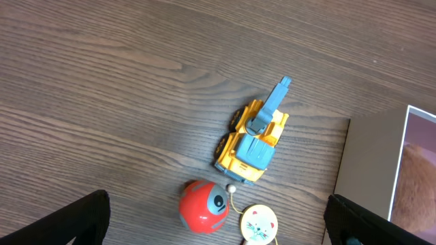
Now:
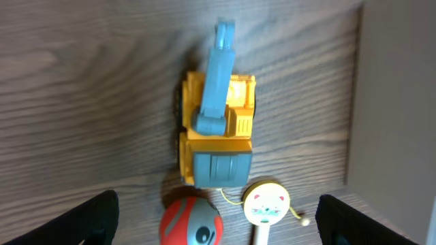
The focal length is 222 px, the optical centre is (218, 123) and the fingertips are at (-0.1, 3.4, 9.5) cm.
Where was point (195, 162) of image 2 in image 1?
[242, 139]
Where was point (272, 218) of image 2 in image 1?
[259, 239]
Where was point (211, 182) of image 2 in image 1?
[247, 155]
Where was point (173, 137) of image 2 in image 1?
[218, 140]
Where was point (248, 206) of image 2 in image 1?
[245, 219]
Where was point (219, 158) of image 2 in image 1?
[258, 141]
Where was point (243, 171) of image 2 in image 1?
[267, 156]
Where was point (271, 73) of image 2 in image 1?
[291, 131]
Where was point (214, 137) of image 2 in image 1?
[256, 134]
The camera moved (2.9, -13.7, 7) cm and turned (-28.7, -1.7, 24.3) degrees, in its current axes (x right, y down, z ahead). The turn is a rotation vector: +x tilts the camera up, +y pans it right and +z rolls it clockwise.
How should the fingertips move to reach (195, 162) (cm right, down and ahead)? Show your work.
In image 1: (242, 139)
Lens distortion: small
With the camera's turn undone = (242, 139) rotated by (28.7, 1.7, -24.3) degrees = (231, 10)
Disparity in y = 10 - 162 = -152 px
Pixels from centre = 10 - 123 = -113 px
Depth = (focal length * move down - pixels from centre * move ahead) / disparity = (222 * (-13.7) - (-113) * 7) / (-152) = (-3041.4 - (-791)) / (-152) = -2250.4 / (-152) = 14.8 cm
Right of the camera = (x - centre x) * depth / focal length = (195 - 218) * 14.8 / 222 = -1.5 cm
Down from the camera = (y - centre y) * depth / focal length = (162 - 123) * 14.8 / 222 = 2.6 cm
From the fingertips = (right, down, depth) - fingertips = (-1.5, 2.6, 14.8) - (-0.1, 3.4, 9.5) = (-1.4, -0.8, 5.3) cm
Between the fingers? no
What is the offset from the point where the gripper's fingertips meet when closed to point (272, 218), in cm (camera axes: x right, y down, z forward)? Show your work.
In image 1: (259, 239)
Lens distortion: small
With the camera's turn undone = (259, 239) rotated by (28.7, 1.7, -24.3) degrees = (280, 97)
Disparity in y = 97 - 218 = -121 px
Pixels from centre = 97 - 123 = -26 px
Depth = (focal length * move down - pixels from centre * move ahead) / disparity = (222 * (-13.7) - (-26) * 7) / (-121) = (-3041.4 - (-182)) / (-121) = -2859.4 / (-121) = 23.6 cm
Right of the camera = (x - centre x) * depth / focal length = (272 - 218) * 23.6 / 222 = 5.7 cm
Down from the camera = (y - centre y) * depth / focal length = (218 - 123) * 23.6 / 222 = 10.1 cm
From the fingertips = (right, down, depth) - fingertips = (5.7, 10.1, 23.6) - (-0.1, 3.4, 9.5) = (5.8, 6.7, 14.1) cm
Between the fingers? no
